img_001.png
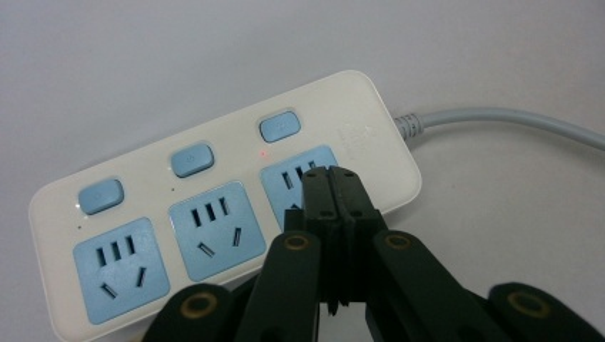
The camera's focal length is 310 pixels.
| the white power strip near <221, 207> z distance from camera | 13.4 cm |
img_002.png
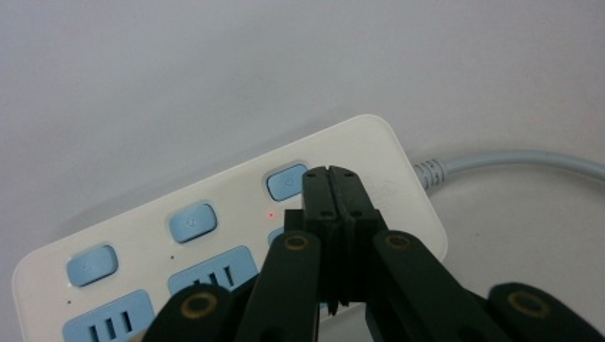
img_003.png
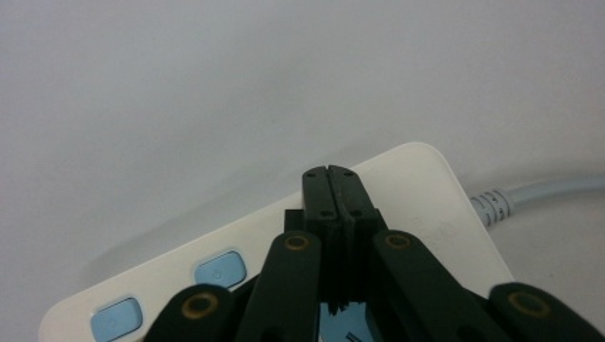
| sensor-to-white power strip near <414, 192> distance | 11.1 cm |
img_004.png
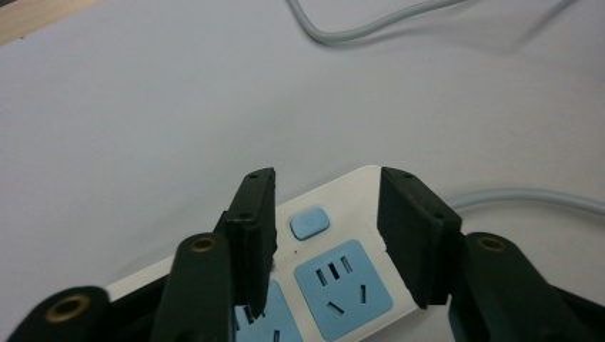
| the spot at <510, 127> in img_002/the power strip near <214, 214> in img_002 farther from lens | The spot at <510, 127> in img_002 |
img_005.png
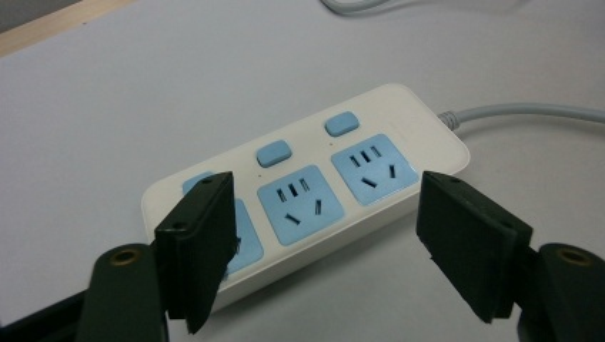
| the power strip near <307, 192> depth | 15.5 cm |
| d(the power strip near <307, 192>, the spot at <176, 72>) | 17.4 cm |
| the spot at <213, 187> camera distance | 8.9 cm |
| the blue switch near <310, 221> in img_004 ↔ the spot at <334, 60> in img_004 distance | 14.1 cm |
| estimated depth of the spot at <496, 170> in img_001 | 16.9 cm |
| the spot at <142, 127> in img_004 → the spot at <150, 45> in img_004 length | 8.2 cm |
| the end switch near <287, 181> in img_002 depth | 12.8 cm |
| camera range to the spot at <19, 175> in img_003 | 16.1 cm |
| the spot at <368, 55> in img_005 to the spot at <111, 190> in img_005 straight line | 21.2 cm |
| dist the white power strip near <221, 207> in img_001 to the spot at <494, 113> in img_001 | 14.5 cm |
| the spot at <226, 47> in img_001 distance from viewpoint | 18.7 cm |
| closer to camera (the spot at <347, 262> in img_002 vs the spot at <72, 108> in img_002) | The spot at <347, 262> in img_002 |
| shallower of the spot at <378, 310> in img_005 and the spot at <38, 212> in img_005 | The spot at <378, 310> in img_005 |
